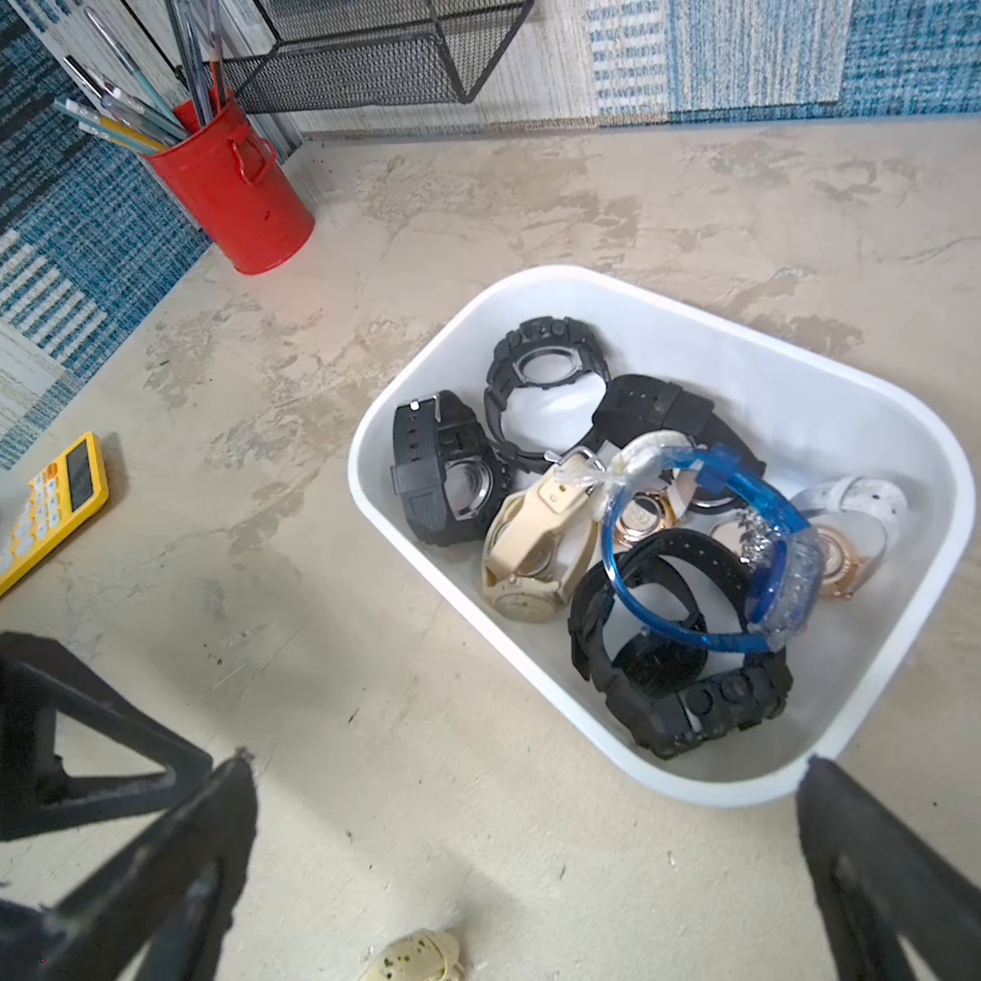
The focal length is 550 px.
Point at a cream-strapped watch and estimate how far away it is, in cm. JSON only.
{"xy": [539, 543], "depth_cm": 24.8}
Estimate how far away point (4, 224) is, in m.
0.53
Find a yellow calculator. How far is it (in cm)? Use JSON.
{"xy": [71, 481], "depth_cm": 43.5}
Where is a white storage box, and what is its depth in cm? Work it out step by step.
Pixel: (823, 420)
Edge pixels: (473, 299), (881, 692)
Apparent size = √((881 - 473)² + (692 - 299)²) = 566 px
True size ≈ 25.6 cm
Distance = focal length × true size / apparent size = 550 × 25.6 / 566 = 24.9 cm
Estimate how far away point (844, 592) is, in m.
0.23
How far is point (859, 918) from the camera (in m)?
0.08
